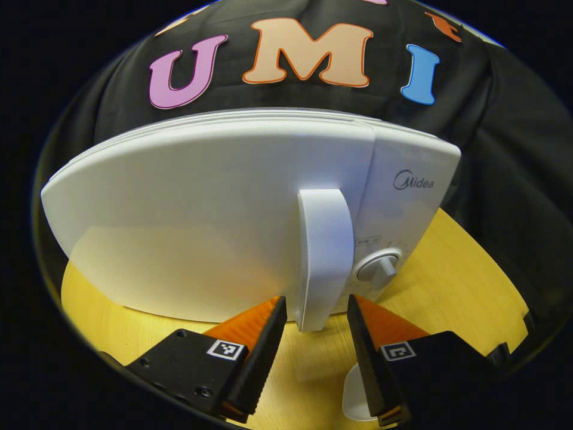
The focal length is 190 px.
which nearer the spot at pixel 292,83 or the spot at pixel 320,163: the spot at pixel 320,163
the spot at pixel 208,214 camera range: 3.6in
estimated 3D distance, the spot at pixel 279,119 to the spot at pixel 208,214: 2.4in
